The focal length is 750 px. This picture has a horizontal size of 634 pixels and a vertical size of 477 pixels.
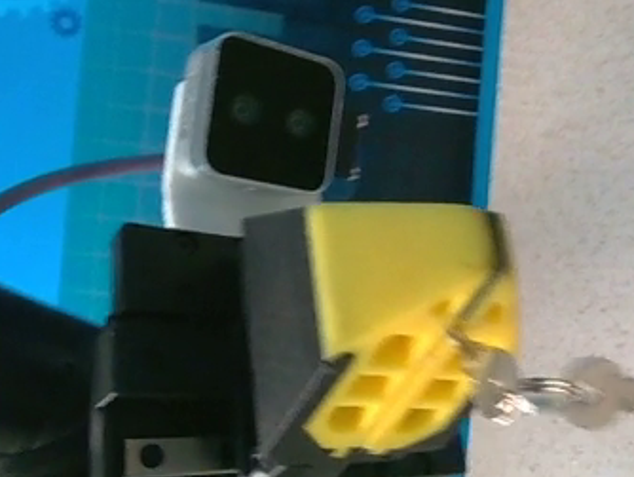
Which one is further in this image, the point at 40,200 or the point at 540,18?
the point at 40,200

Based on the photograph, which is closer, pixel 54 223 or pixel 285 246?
pixel 285 246

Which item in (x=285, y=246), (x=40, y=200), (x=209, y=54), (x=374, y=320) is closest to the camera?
(x=374, y=320)

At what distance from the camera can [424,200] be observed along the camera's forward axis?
802 mm

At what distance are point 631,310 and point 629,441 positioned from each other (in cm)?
8.0

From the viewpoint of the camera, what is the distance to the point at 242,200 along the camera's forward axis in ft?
0.730

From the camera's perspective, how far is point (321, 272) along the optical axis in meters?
0.152

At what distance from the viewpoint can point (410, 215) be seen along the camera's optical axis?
150 mm

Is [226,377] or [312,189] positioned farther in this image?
[312,189]

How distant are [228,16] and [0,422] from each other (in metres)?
0.617

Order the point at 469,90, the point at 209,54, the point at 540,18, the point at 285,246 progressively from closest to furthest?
the point at 285,246
the point at 209,54
the point at 540,18
the point at 469,90

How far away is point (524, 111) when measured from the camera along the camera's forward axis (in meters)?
0.655

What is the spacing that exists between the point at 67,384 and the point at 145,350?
66 millimetres

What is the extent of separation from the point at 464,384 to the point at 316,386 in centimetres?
3.7

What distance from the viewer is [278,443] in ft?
0.531

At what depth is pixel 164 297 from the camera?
0.193 meters

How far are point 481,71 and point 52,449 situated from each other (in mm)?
676

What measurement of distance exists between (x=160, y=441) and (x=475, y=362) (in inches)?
3.13

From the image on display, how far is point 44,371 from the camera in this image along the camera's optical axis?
0.786 feet

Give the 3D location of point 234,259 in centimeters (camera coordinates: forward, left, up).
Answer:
(20.4, 2.2, -0.6)

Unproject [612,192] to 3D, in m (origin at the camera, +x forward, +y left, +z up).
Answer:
(0.481, -0.199, 0.031)

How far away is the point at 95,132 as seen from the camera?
766mm

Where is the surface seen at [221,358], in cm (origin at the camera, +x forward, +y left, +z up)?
(19.4, 2.4, -3.1)
